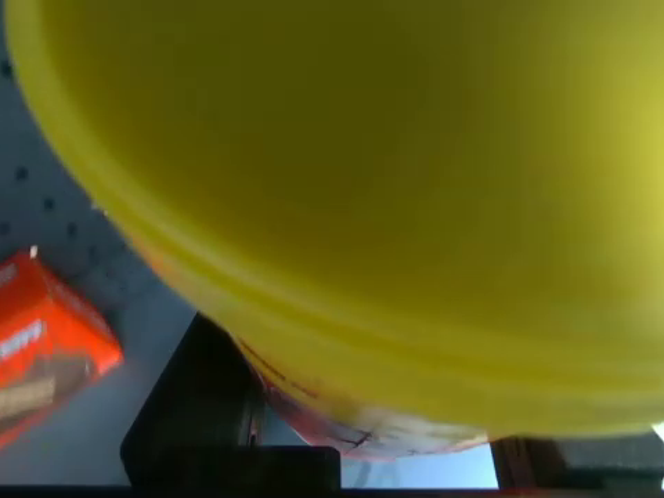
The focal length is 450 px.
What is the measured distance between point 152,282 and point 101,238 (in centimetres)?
4.9

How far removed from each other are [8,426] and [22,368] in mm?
50

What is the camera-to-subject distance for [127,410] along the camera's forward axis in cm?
28.3

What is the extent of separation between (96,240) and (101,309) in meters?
0.051

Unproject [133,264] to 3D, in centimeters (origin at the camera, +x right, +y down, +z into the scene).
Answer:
(-13.8, 1.1, 31.3)

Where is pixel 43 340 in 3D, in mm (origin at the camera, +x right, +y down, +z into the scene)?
(-159, 51, 246)

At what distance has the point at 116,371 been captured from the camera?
29.4 cm

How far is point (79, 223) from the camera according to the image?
0.271 metres

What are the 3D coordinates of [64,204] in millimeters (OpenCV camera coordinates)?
(-154, -26, 258)

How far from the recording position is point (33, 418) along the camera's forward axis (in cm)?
27.5

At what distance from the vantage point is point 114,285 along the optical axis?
309mm

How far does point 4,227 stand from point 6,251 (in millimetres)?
15

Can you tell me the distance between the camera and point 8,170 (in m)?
0.226

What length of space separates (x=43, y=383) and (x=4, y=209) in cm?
10.5

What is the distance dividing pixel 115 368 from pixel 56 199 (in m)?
0.116

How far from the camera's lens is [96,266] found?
0.967 ft

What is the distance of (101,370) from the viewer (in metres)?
0.291

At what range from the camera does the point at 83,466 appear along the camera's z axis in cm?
26.7
